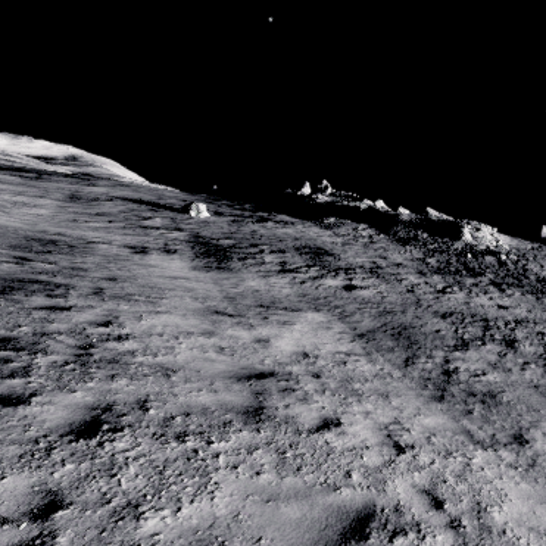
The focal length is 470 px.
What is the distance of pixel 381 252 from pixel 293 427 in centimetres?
2911

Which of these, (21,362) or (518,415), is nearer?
(21,362)

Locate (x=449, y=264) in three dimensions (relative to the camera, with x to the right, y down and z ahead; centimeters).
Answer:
(1363, -61, 3460)

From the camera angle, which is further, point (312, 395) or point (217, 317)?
point (217, 317)

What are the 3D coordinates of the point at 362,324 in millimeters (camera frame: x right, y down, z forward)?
(2997, 1727, 15091)

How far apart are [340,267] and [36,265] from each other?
1533 centimetres

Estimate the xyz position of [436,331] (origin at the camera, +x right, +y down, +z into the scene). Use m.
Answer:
(5.62, 2.04, 15.35)

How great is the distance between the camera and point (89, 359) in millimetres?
7546

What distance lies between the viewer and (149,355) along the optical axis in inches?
327

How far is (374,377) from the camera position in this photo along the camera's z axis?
10316 millimetres

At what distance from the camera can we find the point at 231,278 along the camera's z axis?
17.9 meters

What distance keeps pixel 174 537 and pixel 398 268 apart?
25.4 meters

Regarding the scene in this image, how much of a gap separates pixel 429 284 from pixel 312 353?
15.3 meters

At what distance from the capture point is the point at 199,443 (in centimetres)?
561

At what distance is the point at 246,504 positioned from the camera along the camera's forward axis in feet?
15.3

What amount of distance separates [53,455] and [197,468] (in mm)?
1380

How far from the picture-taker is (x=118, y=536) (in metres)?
3.95

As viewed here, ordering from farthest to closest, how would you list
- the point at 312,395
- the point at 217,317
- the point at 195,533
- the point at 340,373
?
the point at 217,317 > the point at 340,373 > the point at 312,395 > the point at 195,533

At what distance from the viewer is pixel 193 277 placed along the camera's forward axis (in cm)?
1672

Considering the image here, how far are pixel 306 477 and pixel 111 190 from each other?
41.8 meters

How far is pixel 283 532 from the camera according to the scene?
14.2ft

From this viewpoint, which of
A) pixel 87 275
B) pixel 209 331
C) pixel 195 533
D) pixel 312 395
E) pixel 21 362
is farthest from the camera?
pixel 87 275

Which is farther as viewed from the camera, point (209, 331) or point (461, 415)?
point (209, 331)
